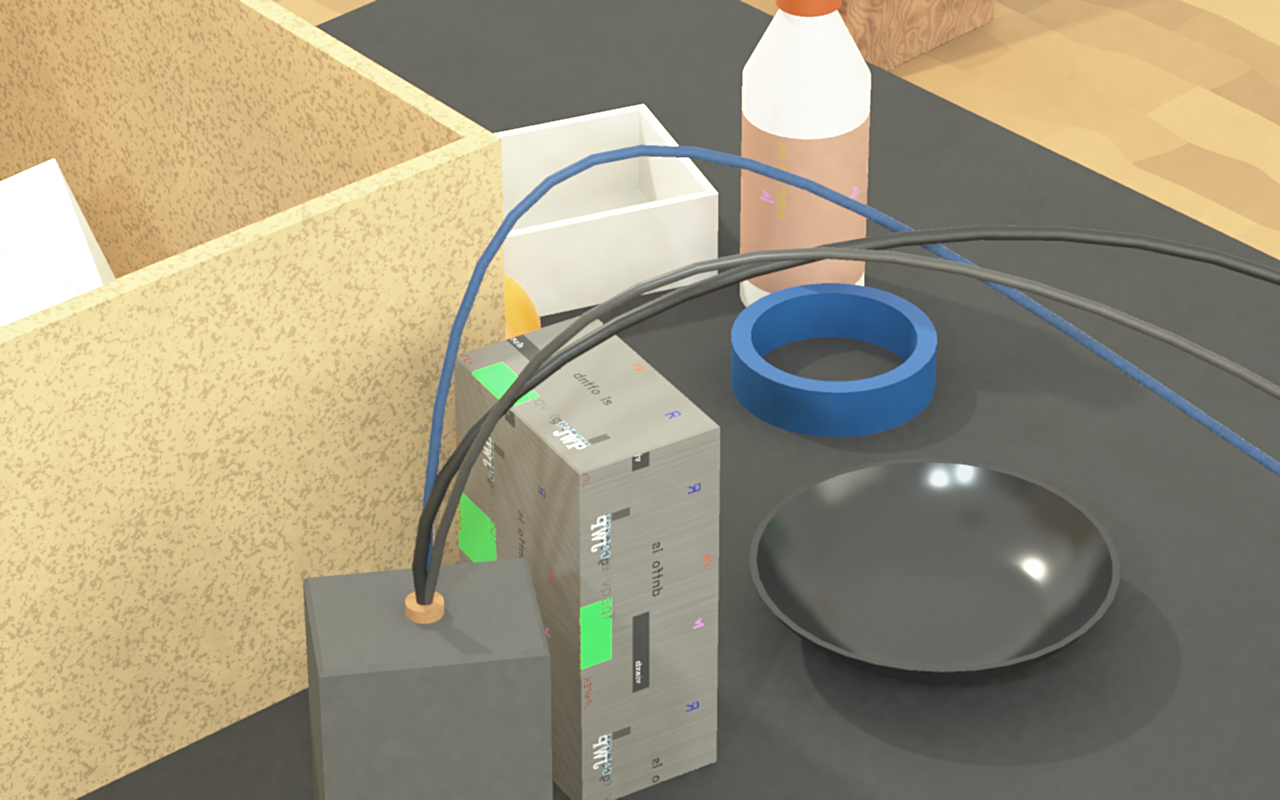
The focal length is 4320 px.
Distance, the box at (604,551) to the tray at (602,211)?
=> 1.6 feet.
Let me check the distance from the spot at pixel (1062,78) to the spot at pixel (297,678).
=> 6.0 feet.
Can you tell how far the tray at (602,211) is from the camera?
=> 6.9 feet.
